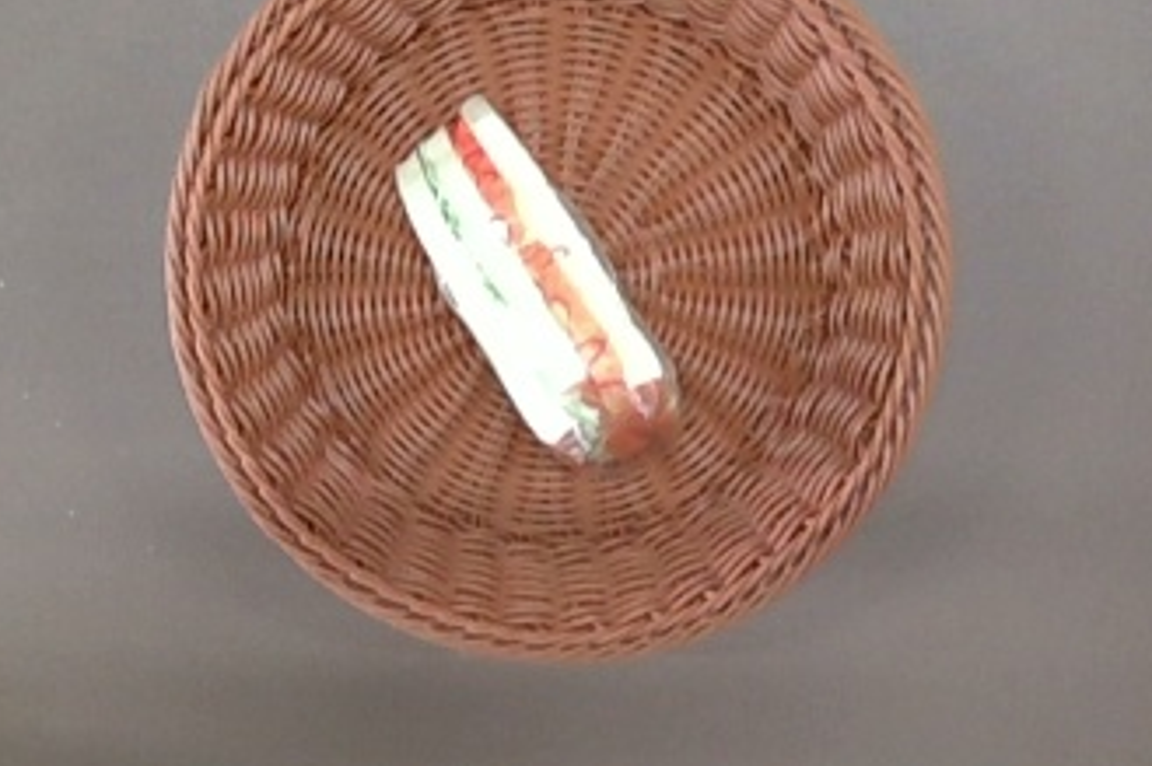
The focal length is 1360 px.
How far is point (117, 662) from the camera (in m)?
0.600
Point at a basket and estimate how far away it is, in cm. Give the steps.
Location: (719, 113)
Edge pixels: (169, 264), (947, 264)
Apparent size = 947 - 169 = 778 px
Real size: about 29.0 cm
Distance = focal length * real size / apparent size = 1360 * 29.0 / 778 = 50.7 cm
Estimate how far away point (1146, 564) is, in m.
0.585
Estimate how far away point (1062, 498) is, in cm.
58.0
